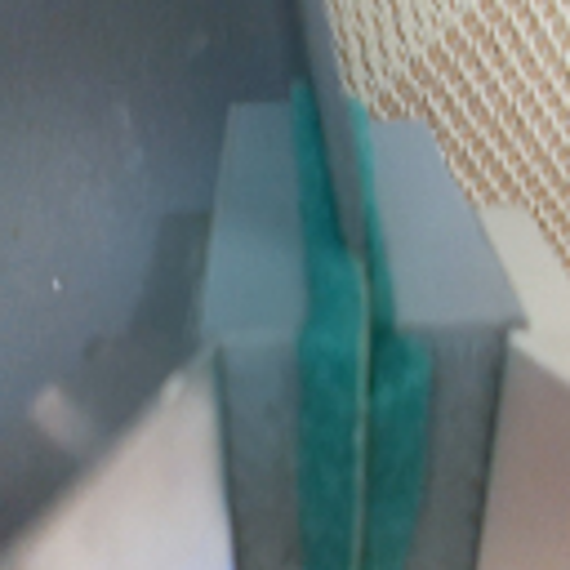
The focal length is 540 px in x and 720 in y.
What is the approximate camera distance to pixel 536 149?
0.250ft

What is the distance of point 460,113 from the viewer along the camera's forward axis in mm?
75

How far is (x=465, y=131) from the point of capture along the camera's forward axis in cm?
7.6

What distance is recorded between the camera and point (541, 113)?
2.94 inches

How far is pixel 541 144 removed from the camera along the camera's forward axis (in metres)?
0.08

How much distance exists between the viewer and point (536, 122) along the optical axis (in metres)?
0.07

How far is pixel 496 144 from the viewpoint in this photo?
7.6 centimetres

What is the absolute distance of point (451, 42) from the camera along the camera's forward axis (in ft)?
0.23

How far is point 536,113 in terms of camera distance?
0.245ft
